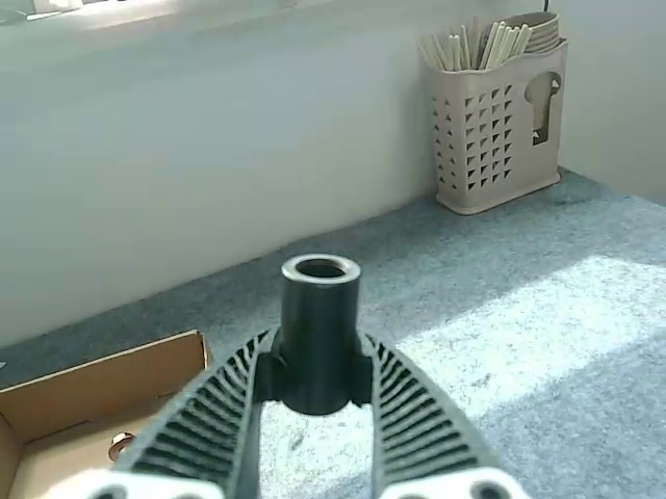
**Question:** Estimate the camera's range to the black sleeve located at (319, 313).
**Answer:** ~0.100 meters

**Question:** Please report the distance between the lens and the spot at (447, 253).
**Answer:** ~0.483 meters

**Question:** Which one is closer up, the spot at (423, 221) or the spot at (394, 319)?
**Answer:** the spot at (394, 319)

